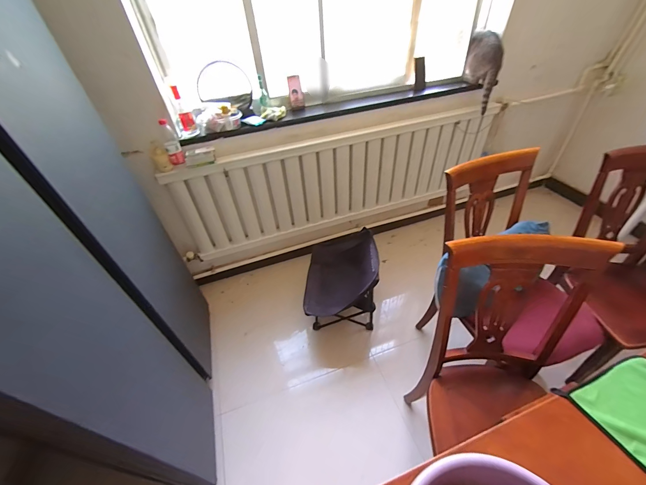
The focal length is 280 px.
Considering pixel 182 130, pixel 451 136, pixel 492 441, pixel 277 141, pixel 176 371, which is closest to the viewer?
pixel 492 441

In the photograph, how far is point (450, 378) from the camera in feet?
3.12

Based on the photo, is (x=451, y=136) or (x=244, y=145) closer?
(x=244, y=145)

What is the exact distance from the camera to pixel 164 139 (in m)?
1.27

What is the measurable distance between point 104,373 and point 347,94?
61.92 inches

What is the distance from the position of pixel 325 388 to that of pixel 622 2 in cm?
256.1

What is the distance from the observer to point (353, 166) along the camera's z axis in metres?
1.60

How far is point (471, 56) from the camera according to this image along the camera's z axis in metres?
1.50

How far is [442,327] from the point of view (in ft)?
2.82

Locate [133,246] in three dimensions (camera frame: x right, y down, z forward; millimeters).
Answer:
(-728, 15, 1076)

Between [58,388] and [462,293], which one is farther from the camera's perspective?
[462,293]

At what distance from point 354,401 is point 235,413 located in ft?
1.86

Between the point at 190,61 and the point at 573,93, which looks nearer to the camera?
the point at 190,61

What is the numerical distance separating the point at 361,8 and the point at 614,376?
1624 mm

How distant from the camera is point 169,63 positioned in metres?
1.23

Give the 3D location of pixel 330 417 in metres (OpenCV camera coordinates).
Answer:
(0.034, 0.838, 1.343)

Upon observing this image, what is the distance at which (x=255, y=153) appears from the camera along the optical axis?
1383 millimetres

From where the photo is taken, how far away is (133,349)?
0.90 m

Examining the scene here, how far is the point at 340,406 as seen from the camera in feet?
4.47

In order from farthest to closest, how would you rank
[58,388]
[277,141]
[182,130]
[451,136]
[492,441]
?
[451,136]
[277,141]
[182,130]
[58,388]
[492,441]

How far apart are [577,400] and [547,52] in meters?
1.83

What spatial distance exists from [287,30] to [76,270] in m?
1.26

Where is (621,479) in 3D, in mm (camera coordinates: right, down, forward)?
(516, 410, 484)
